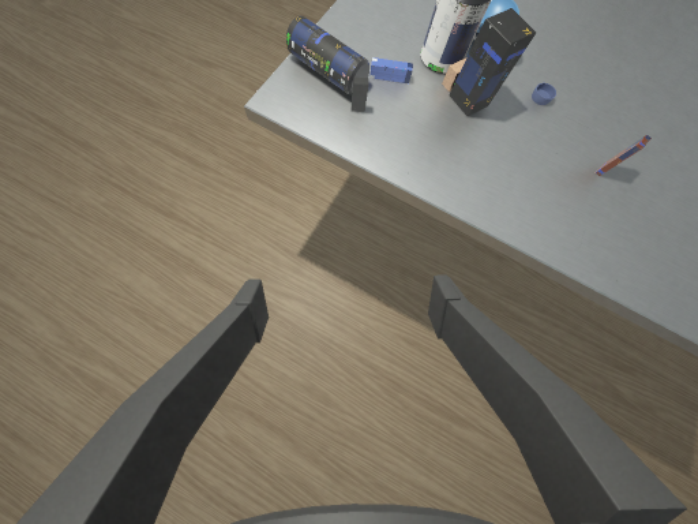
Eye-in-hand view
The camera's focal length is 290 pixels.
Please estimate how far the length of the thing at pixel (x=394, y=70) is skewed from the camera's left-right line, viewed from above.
6 deg.

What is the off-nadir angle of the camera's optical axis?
17 deg.

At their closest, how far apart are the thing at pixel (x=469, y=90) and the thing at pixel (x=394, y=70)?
7.0 centimeters.

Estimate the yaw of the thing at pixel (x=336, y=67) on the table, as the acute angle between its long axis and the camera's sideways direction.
40 deg.

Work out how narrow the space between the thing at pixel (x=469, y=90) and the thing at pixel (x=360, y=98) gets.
14.5 centimeters.

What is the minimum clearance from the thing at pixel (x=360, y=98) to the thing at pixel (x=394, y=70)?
5.8 centimeters.

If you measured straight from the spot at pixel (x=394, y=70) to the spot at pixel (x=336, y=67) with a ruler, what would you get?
10.0 centimeters.

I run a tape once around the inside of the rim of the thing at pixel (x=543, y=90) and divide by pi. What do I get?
3.1 centimeters.

